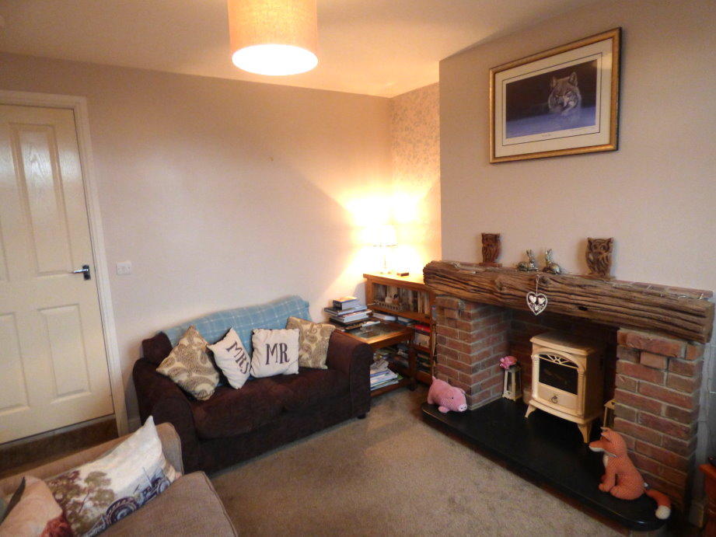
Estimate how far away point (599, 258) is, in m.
2.08
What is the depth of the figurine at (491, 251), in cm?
267.6
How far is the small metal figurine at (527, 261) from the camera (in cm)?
245.0
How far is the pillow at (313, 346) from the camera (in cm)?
308.3
